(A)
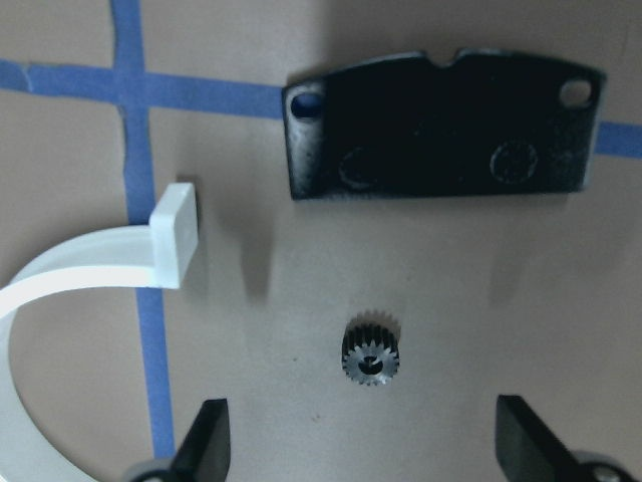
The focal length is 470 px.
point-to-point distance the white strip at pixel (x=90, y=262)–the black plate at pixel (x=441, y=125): 11.5 cm
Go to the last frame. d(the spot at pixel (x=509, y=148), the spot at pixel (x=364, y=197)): 4.4 cm
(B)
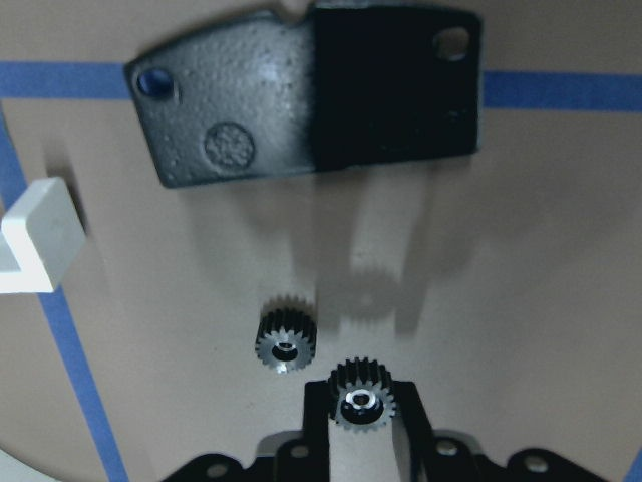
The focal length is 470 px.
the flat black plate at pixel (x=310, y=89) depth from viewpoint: 11.8 cm
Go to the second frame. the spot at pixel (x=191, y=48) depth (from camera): 11.5 cm
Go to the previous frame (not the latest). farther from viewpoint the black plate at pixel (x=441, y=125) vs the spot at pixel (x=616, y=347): The spot at pixel (x=616, y=347)
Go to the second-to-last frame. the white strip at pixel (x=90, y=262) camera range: 14.6 cm
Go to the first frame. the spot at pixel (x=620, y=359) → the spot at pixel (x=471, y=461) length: 7.8 cm
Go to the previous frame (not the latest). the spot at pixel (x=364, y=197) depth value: 14.3 cm
